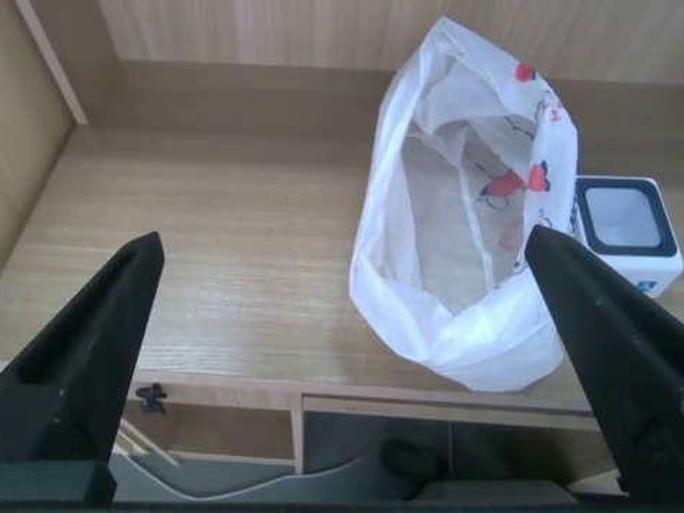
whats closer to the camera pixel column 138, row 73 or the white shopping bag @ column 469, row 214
The white shopping bag @ column 469, row 214 is nearer the lens.

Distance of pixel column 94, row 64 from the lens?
It's 56.5 centimeters away.

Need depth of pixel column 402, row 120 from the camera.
Somewhere near 43.0 centimeters.

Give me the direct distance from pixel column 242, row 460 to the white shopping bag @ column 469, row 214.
It's about 66.4 centimeters.

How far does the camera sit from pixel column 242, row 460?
The camera is 90.0 centimeters from pixel column 242, row 460.

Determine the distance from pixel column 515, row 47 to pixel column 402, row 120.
Roughly 30.8 centimeters.

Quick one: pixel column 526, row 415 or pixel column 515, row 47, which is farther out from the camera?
It would be pixel column 515, row 47.

